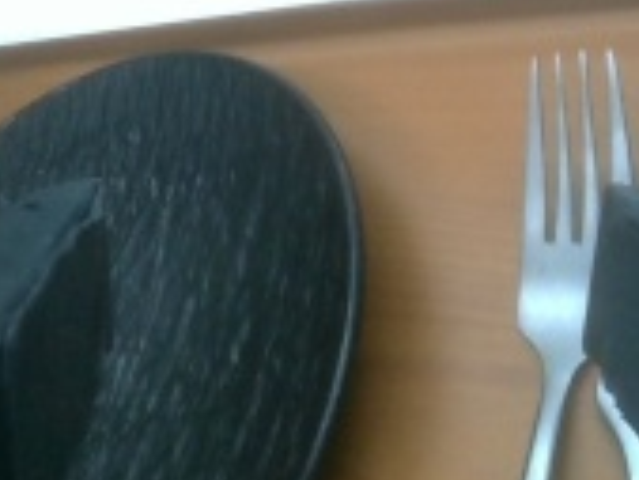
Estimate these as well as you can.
pixel of the fork: 557,292
